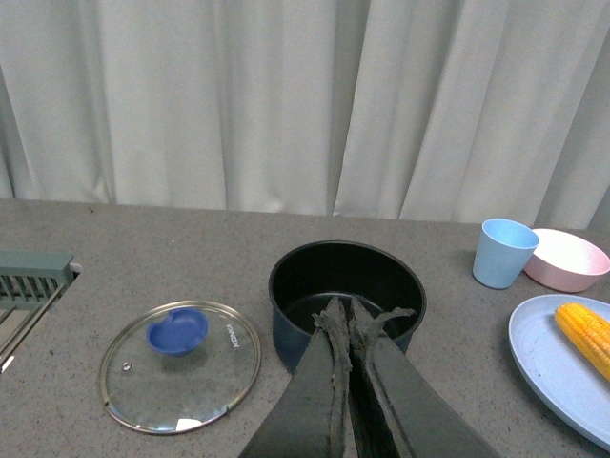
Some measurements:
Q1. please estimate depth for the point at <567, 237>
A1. 62.0 cm

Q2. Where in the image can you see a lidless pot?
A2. <382, 276>

